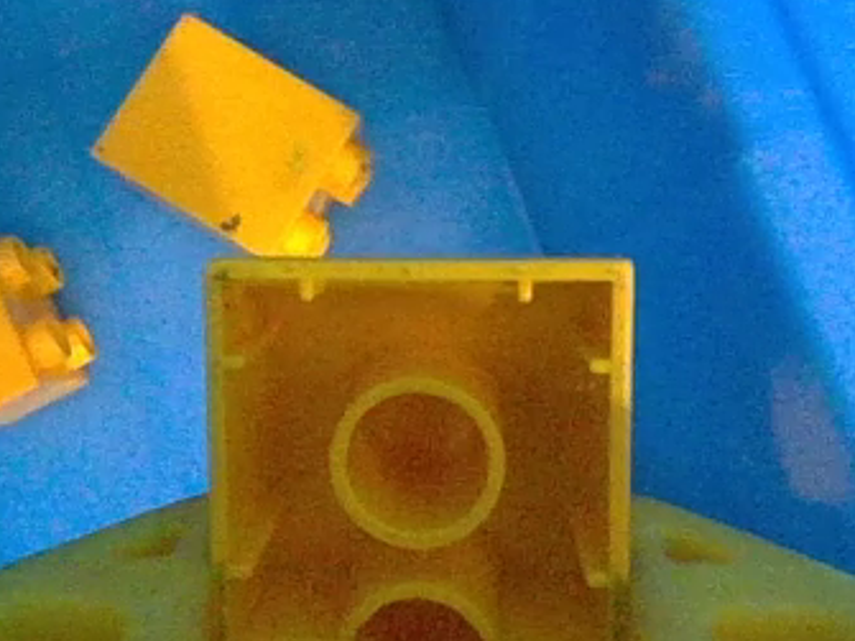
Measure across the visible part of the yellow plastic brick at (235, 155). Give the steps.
Real size: about 3.2 cm
Edges: (197, 221), (286, 72)
Size in the image = sqrt((286 - 197)^2 + (221 - 72)^2) = 174 px
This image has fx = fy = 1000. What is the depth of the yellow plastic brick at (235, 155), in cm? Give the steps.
Distance from the camera = focal length * real size / size in the image = 1000 * 3.2 / 174 = 18.4 cm
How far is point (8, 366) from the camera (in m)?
0.17
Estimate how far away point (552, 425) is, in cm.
8.0
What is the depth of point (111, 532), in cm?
8.0
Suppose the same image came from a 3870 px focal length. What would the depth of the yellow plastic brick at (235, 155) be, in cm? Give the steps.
Distance from the camera = focal length * real size / size in the image = 3870 * 3.2 / 174 = 71.2 cm
